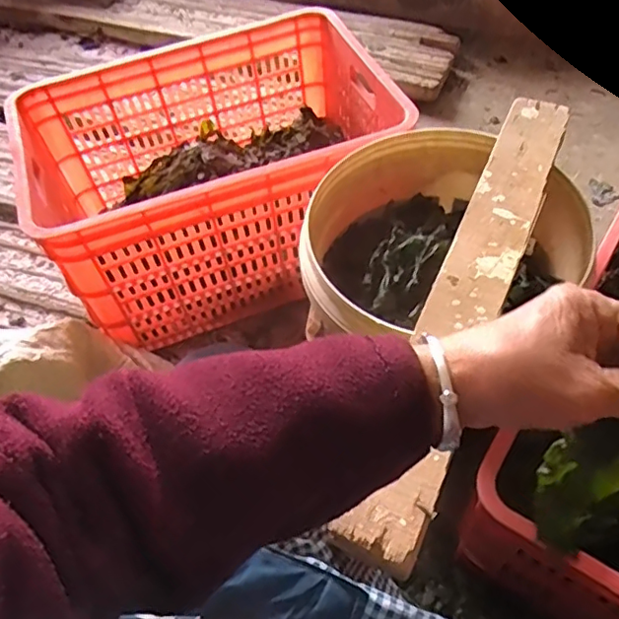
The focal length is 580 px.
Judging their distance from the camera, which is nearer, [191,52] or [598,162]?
[191,52]

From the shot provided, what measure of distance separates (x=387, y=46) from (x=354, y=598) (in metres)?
1.313

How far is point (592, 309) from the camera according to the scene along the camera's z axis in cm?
27.5

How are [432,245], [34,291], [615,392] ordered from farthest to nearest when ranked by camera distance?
[34,291], [432,245], [615,392]

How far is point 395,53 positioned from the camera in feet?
4.523

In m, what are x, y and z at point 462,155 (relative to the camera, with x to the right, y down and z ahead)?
(0.194, -0.195, 0.731)

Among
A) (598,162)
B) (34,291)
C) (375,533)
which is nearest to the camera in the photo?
(375,533)

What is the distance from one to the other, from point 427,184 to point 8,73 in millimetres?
1152

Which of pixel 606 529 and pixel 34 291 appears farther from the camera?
pixel 34 291

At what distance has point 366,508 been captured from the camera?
1.347 feet

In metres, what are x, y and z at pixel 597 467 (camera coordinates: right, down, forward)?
(0.171, 0.094, 0.342)

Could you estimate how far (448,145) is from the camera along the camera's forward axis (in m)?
0.716

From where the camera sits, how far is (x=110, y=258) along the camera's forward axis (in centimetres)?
75.7

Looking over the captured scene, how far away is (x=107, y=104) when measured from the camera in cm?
93.8

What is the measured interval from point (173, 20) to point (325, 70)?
67.8cm

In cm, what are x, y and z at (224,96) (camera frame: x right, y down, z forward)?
(-15.0, -37.4, 101.4)

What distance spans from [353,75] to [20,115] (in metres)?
0.512

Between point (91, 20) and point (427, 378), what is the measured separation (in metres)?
1.602

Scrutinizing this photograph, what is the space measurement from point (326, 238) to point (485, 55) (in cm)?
96.6

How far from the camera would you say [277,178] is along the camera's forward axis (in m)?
0.748

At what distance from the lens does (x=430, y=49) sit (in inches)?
53.92

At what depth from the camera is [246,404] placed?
270 mm

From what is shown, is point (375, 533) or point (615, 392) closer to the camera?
point (615, 392)
